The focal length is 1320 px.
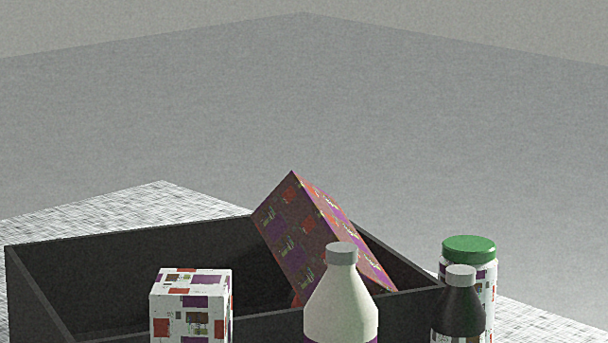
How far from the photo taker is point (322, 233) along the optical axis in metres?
1.394

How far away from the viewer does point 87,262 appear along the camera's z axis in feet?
4.970

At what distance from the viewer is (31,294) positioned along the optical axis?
1357 mm

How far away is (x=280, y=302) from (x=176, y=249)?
159 mm

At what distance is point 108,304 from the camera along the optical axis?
153.9cm

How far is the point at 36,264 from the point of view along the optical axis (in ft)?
4.888

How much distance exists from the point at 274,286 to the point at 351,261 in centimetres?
42.5

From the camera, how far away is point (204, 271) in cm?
118.7

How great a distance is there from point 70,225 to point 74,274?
412mm

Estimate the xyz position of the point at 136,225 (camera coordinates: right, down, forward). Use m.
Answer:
(-0.244, 0.078, 1.922)

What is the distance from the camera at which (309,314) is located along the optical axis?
1223 millimetres

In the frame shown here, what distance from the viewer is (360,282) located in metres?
1.224

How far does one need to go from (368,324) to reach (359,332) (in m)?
0.011

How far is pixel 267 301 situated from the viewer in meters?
1.626

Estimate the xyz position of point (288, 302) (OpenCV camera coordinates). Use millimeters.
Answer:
(-17, 151, 1519)

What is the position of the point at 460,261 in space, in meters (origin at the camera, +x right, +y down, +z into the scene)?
(0.170, 0.097, 1.427)
